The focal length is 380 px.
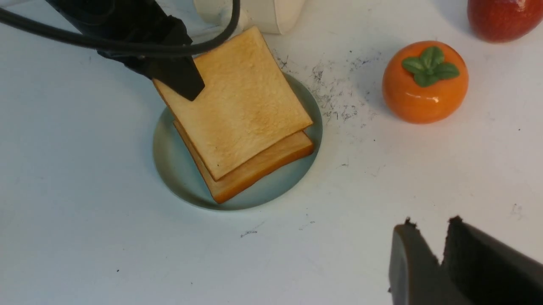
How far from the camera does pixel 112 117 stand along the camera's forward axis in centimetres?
47.7

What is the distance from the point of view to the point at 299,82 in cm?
44.1

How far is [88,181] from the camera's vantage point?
434 millimetres

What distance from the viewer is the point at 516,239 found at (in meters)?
0.347

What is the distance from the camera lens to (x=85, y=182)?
0.434m

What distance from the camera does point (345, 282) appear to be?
347 millimetres

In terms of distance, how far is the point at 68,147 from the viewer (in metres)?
0.462

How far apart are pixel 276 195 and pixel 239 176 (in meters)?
0.043

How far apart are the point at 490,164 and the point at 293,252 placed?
0.215 meters

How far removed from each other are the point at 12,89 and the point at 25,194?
17.8 centimetres

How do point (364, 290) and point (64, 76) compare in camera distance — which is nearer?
point (364, 290)

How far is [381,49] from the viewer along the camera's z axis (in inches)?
18.97

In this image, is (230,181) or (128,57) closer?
(128,57)

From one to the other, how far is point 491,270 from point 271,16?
1.390 ft

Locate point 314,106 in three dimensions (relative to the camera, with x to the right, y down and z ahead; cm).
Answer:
(3.9, -5.9, 43.0)

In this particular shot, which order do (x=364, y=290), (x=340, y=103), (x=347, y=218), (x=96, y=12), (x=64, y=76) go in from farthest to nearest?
1. (x=64, y=76)
2. (x=340, y=103)
3. (x=347, y=218)
4. (x=364, y=290)
5. (x=96, y=12)

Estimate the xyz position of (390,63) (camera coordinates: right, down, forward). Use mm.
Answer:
(115, -100, 403)

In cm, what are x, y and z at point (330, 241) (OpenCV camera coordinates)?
(4.8, 7.9, 36.7)

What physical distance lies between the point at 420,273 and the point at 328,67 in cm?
41.7

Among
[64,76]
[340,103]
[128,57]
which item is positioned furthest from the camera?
[64,76]

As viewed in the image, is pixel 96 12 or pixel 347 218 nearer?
pixel 96 12

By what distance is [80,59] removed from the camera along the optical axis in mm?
536

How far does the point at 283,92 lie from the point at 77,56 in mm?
322
